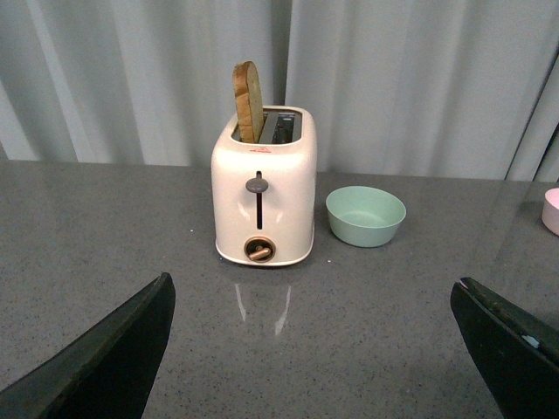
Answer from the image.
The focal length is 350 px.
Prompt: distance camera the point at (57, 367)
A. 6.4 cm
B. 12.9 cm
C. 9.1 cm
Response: A. 6.4 cm

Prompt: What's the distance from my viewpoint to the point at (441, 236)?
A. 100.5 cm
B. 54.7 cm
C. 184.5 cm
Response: B. 54.7 cm

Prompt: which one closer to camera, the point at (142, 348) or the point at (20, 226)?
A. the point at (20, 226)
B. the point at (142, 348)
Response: B. the point at (142, 348)

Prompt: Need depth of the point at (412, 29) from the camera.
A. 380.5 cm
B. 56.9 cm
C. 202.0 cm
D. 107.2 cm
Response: B. 56.9 cm

